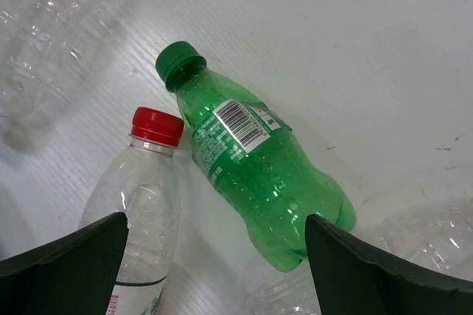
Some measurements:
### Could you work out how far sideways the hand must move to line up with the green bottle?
right: 1.8 centimeters

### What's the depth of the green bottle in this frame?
around 16.7 centimeters

